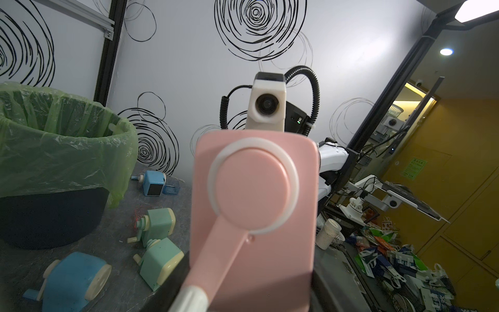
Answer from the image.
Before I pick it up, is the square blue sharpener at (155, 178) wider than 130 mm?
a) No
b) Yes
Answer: a
